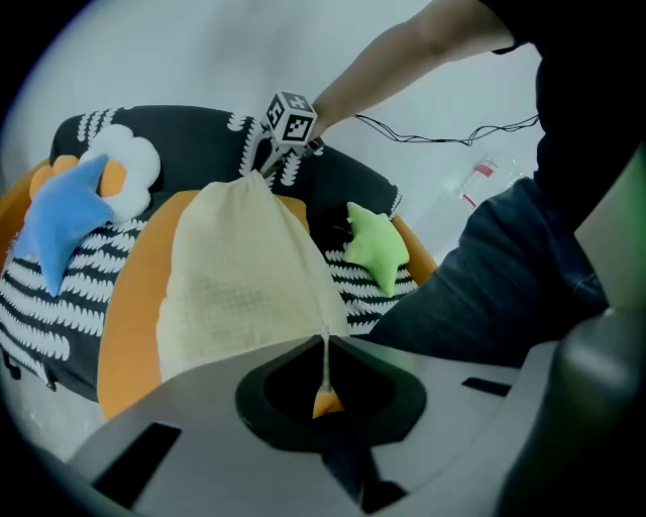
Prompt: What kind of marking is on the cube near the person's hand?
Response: Black-and-white square marker patterns

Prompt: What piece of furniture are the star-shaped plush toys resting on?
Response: A sofa or cushioned seat

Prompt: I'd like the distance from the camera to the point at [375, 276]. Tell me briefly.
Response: From the viewpoint of this photo, the point at [375, 276] is 49.9 cm away.

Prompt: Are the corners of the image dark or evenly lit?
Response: The corners are dark, as if seen through a round wide-angle lens.

